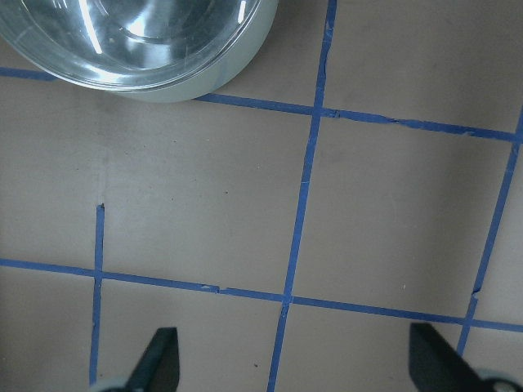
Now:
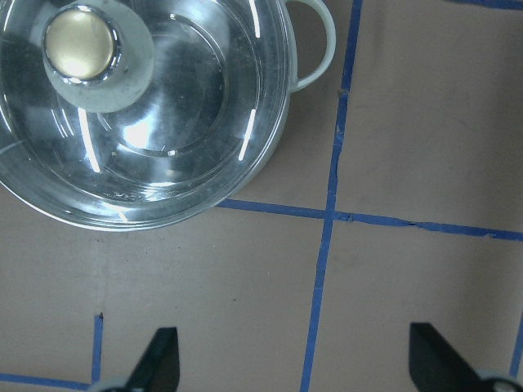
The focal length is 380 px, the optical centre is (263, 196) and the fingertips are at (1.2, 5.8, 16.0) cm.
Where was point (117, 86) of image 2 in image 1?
out of view
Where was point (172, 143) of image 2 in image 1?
[167, 31]
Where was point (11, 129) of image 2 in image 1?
out of view
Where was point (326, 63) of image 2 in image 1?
out of view
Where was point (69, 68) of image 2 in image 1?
out of view
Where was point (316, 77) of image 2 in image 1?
out of view
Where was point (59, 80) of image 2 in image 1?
out of view
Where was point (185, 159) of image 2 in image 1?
[179, 47]
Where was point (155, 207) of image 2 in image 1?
[151, 74]
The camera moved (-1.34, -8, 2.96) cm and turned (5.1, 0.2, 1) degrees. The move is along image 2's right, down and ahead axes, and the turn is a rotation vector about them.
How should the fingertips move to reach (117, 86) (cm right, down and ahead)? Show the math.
Match in image 1: out of view, so can't triangulate
Depth ≈ 23.5 cm
Right of the camera = (x - centre x) · depth / focal length = (117 - 263) · 23.5 / 380 = -9.0 cm
Down from the camera = (y - centre y) · depth / focal length = (86 - 196) · 23.5 / 380 = -6.8 cm
Offset = (right, down, depth) - fingertips = (-9.0, -6.8, 23.5) - (1.2, 5.8, 16.0) = (-10.2, -12.6, 7.5) cm
Between the fingers? no
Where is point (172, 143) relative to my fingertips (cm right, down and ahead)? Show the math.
Match in image 1: (167, 31)
Lens distortion: small
With the camera's turn undone = (167, 31) rotated by (-5.1, -0.2, -1) degrees = (166, 71)
Parallax in y = 71 - 143 = -72 px
Pixels from centre = 71 - 196 = -125 px
Depth = (focal length · move down - pixels from centre · move ahead) / parallax = (380 · (-8) - (-125) · 2.96) / (-72) = (-3040 - (-370)) / (-72) = -2670 / (-72) = 37.1 cm
Right of the camera = (x - centre x) · depth / focal length = (172 - 263) · 37.1 / 380 = -8.9 cm
Down from the camera = (y - centre y) · depth / focal length = (143 - 196) · 37.1 / 380 = -5.2 cm
Offset = (right, down, depth) - fingertips = (-8.9, -5.2, 37.1) - (1.2, 5.8, 16.0) = (-10.1, -11.0, 21.1) cm
Between the fingers? no
